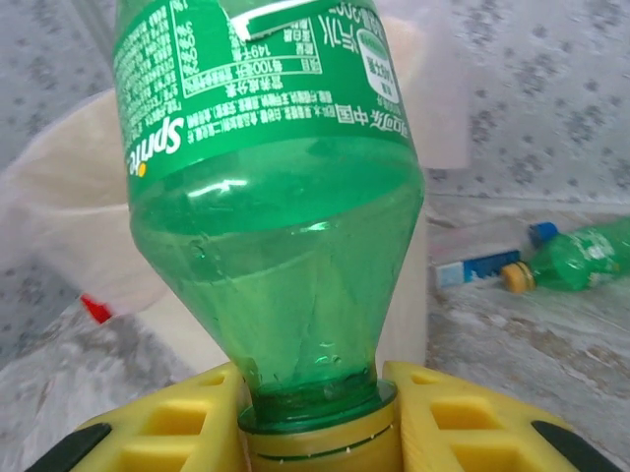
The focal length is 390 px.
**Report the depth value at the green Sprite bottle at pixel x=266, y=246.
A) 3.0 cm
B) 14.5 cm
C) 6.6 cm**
C)

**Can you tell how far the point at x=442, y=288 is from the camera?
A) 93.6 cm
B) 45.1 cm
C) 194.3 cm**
B)

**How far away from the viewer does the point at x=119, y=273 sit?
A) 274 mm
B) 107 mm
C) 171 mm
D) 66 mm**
C)

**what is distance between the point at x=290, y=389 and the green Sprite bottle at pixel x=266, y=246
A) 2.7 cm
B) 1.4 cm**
A)

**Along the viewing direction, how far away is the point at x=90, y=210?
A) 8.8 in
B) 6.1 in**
B)

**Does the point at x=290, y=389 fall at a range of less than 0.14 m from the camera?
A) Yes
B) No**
A)

